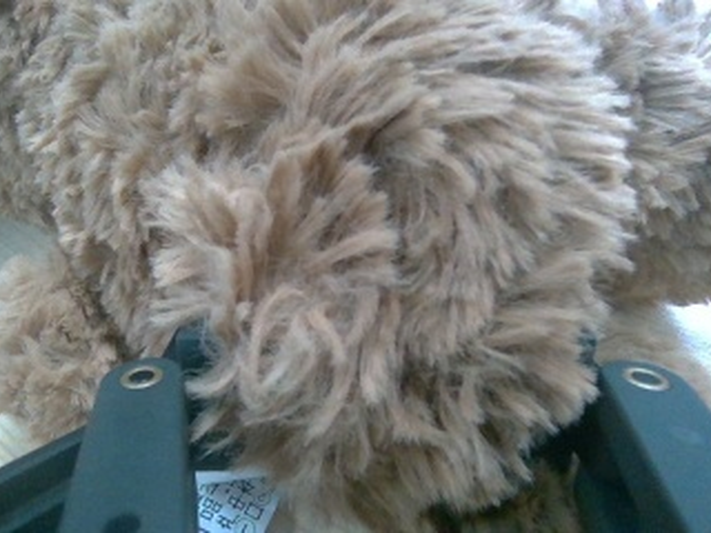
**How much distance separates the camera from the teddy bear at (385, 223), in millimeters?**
roughly 72 millimeters

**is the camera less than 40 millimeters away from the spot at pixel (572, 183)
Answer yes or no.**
no

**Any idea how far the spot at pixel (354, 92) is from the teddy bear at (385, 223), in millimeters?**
roughly 20 millimeters

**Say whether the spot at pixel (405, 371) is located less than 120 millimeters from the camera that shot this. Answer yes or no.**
yes

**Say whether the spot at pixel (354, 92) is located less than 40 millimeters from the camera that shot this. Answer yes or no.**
no

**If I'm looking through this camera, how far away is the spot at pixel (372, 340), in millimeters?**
roughly 69 millimeters

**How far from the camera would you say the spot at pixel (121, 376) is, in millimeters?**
roughly 69 millimeters

